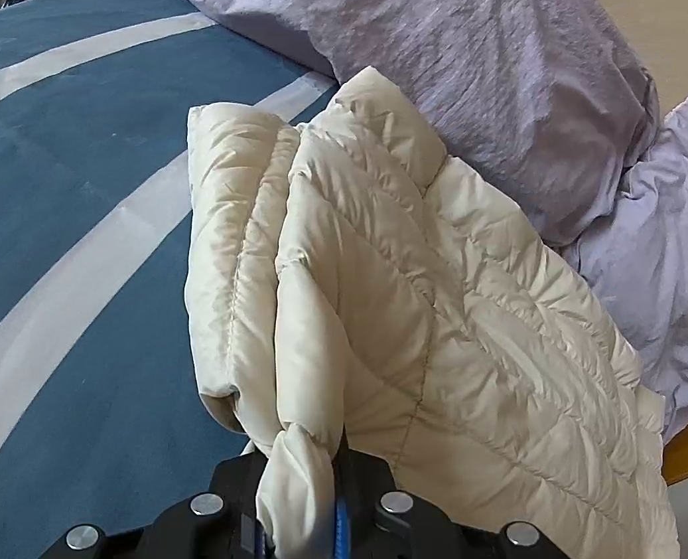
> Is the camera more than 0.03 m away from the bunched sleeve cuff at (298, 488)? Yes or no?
Yes.
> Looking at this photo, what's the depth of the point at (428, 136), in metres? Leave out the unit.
0.288
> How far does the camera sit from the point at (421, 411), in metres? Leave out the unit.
0.174
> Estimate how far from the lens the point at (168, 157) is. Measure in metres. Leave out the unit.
0.211
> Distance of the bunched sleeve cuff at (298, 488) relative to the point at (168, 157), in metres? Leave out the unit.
0.197
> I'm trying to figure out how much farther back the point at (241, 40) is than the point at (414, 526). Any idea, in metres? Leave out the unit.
0.276
